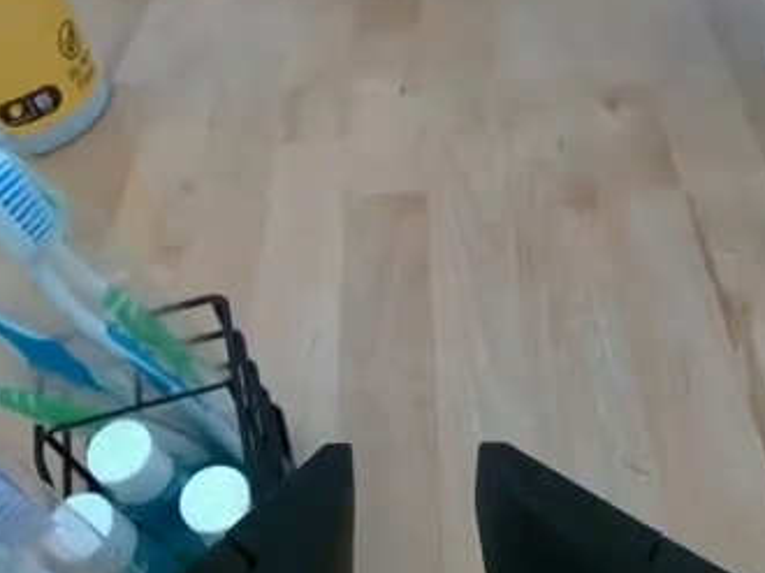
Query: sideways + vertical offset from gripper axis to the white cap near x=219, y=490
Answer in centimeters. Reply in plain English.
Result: To center the white cap near x=219, y=490 on the tool axis, the gripper moves 4.8 cm to the left and 7.0 cm down.
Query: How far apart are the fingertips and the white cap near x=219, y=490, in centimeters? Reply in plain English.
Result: Straight-line range from the fingertips to the white cap near x=219, y=490: 13.6 cm.
